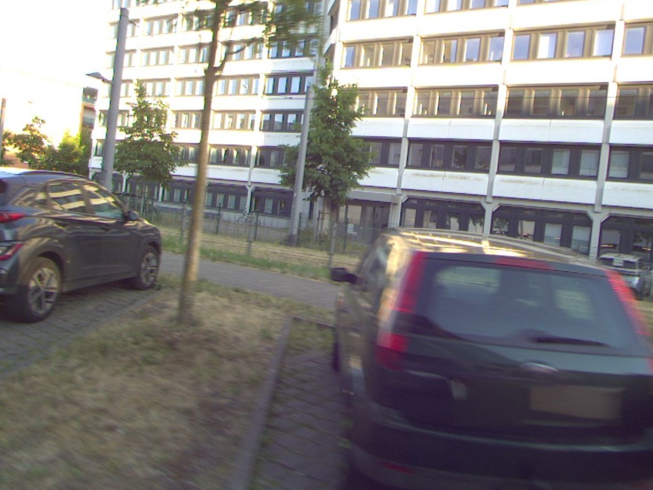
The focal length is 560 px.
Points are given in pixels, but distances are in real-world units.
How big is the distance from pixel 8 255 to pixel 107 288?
10.3 ft

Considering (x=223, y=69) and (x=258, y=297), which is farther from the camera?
(x=258, y=297)

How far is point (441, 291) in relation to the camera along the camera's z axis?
8.75ft

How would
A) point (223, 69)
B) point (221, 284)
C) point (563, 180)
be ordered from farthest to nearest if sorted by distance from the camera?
point (563, 180), point (221, 284), point (223, 69)

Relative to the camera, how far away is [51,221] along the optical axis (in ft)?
20.8

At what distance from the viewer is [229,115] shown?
5330cm

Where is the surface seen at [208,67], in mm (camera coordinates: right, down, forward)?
(-1148, -1686, 5572)

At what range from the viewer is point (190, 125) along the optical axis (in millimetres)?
56237

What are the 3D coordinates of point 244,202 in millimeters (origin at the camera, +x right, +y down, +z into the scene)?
(-7420, -3769, 52175)

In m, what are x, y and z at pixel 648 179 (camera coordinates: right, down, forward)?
(18.85, -3.69, 31.30)

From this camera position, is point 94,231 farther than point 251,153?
No

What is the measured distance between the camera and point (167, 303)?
775cm

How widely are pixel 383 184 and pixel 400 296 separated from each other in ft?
110

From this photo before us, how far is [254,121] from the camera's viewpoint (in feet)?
167

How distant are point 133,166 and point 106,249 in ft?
91.2

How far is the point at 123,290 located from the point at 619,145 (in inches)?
1078

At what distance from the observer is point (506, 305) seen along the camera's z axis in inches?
108

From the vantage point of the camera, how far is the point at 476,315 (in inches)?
108

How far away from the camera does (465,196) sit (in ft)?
108

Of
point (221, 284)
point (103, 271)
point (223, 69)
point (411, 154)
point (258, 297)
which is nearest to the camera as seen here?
point (223, 69)

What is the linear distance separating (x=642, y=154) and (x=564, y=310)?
2961 cm

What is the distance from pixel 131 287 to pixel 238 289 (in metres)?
1.55

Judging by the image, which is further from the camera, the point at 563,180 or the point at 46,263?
the point at 563,180
